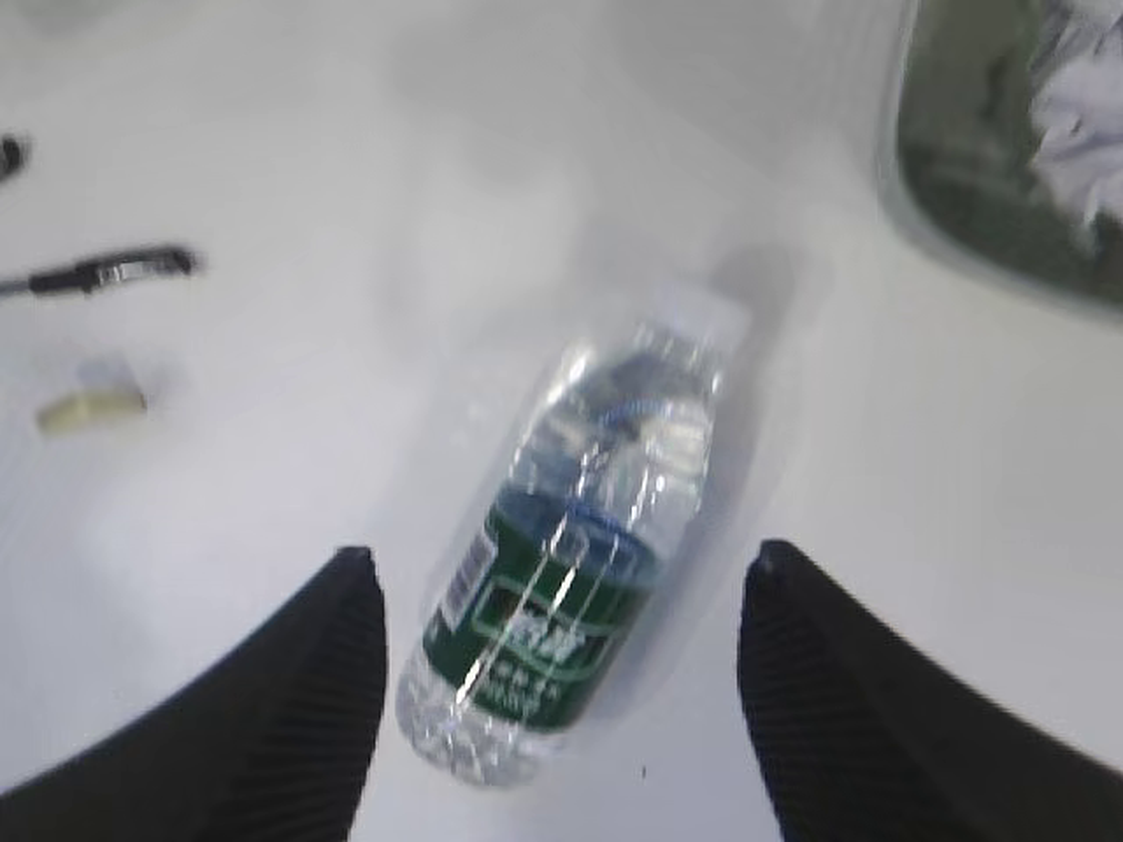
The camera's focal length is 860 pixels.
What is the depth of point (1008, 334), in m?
0.28
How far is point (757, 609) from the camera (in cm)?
10.9
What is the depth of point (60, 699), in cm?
36.6
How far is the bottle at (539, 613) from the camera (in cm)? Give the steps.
Physical size ~ 15.7 cm
Opposite edges: (457, 777), (681, 334)
Size in pixels = sqrt((681 - 457)**2 + (777 - 334)**2) = 496 px
Distance from the camera = focal length * physical size / size in pixels = 860 * 15.7 / 496 = 27.2 cm
